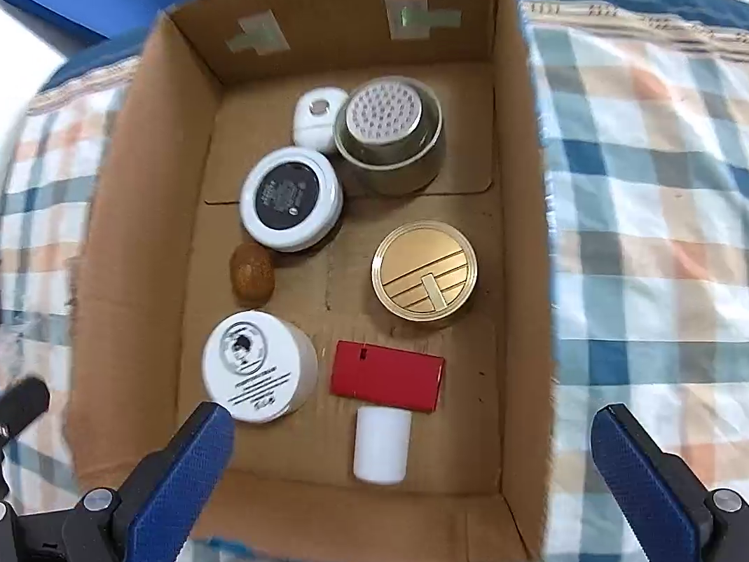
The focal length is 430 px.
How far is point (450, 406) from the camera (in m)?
0.264
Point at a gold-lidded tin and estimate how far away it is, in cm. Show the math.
Position in the image: (425, 270)
Edges: (371, 282), (476, 261)
Size in the image = sqrt((476 - 371)**2 + (282 - 261)**2) = 107 px
True size ~ 6.4 cm
Depth = focal length * true size / size in the image = 430 * 6.4 / 107 = 25.7 cm
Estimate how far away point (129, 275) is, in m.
0.241
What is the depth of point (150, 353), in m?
0.260
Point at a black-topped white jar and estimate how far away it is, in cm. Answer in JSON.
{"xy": [290, 198], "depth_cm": 28.0}
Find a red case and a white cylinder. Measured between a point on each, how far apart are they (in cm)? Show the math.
Red case: at (388, 375), depth ~ 26.2 cm
White cylinder: at (381, 446), depth ~ 23.8 cm
Gap across the image ~ 3.7 cm
Depth gap = 26.2 - 23.8 = 2.4 cm
Distance = sqrt(gap across the image**2 + depth gap**2) = sqrt(3.7**2 + 2.4**2) = 4.4 cm
